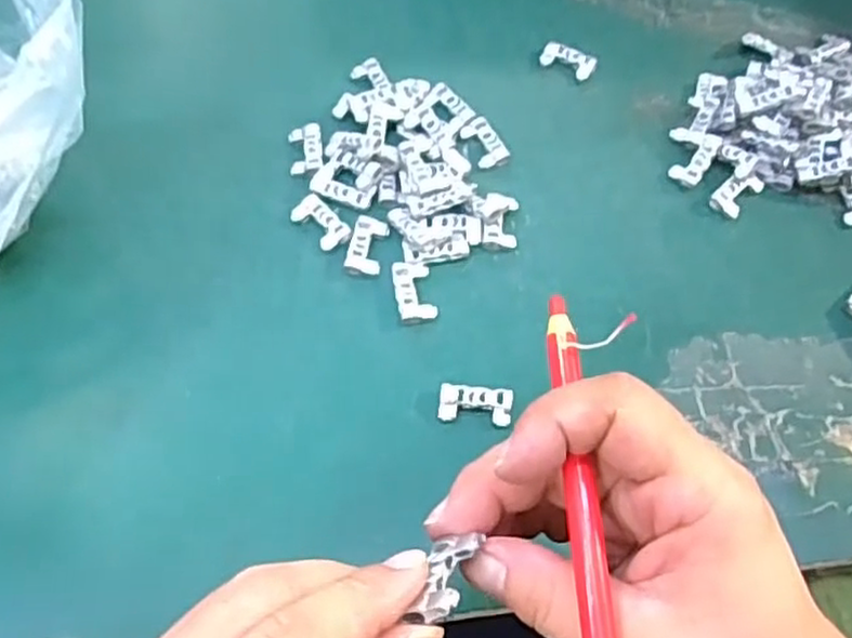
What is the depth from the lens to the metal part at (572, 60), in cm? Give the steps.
Edge pixels: (542, 50), (593, 71)
Physical size across the view: about 3.1 cm
Size in pixels = sqrt((593 - 542)^2 + (71 - 50)^2) = 55 px
Focal length: about 760 px
Distance = focal length * physical size / size in pixels = 760 * 3.1 / 55 = 42.8 cm
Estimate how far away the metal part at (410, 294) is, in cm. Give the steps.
Edge pixels: (406, 262), (418, 322)
Physical size across the view: about 2.8 cm
Size in pixels = sqrt((418 - 406)^2 + (322 - 262)^2) = 61 px
Distance = focal length * physical size / size in pixels = 760 * 2.8 / 61 = 34.9 cm
